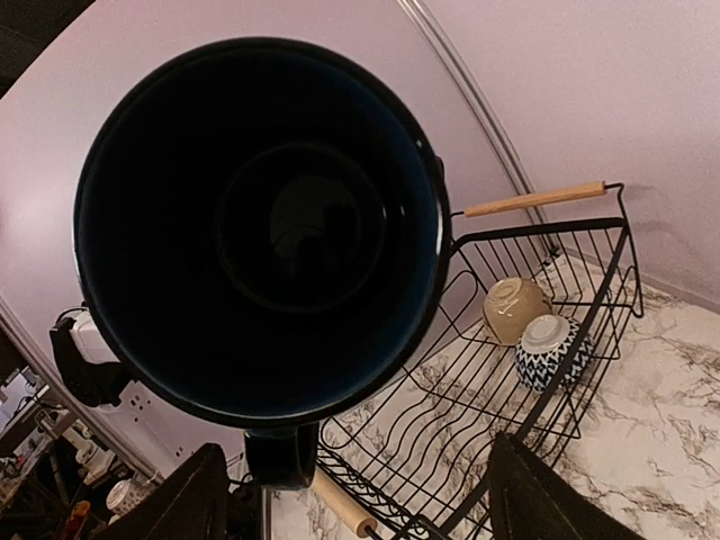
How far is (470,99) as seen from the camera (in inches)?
25.66

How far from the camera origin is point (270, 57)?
77 mm

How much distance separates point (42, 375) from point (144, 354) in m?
0.794

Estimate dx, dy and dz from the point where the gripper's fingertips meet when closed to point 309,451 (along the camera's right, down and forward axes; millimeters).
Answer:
(-12, -2, 3)

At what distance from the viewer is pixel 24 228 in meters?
0.540

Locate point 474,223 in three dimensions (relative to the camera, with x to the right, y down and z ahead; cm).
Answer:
(23.7, -8.5, 71.7)

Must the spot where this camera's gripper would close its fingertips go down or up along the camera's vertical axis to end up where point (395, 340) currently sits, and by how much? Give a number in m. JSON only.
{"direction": "up", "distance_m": 0.036}

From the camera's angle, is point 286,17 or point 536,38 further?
point 286,17

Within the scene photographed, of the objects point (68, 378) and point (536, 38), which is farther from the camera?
point (536, 38)

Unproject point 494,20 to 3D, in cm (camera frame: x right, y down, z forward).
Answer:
(20.7, -35.4, 45.4)

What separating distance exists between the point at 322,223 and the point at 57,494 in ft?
14.786

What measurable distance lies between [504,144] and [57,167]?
32.35 inches

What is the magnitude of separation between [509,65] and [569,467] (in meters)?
0.555

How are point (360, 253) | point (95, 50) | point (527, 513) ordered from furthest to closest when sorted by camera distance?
point (95, 50), point (360, 253), point (527, 513)

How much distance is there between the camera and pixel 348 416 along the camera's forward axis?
2.229ft

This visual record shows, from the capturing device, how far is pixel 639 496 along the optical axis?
0.259 metres

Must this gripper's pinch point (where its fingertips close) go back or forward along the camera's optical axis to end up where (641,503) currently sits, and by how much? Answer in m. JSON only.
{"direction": "forward", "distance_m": 0.158}

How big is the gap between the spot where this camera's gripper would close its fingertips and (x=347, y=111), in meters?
0.092

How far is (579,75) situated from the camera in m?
0.388

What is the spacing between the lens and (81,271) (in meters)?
0.080

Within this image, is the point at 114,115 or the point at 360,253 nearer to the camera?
the point at 114,115

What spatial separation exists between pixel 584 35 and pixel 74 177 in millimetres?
789

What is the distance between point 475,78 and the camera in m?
0.617

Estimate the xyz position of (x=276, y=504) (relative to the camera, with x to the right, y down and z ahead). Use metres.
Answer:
(-0.127, 0.406, 0.571)

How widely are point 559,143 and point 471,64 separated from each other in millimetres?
210

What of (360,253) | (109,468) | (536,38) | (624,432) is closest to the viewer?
(360,253)

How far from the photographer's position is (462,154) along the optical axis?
2.265 feet
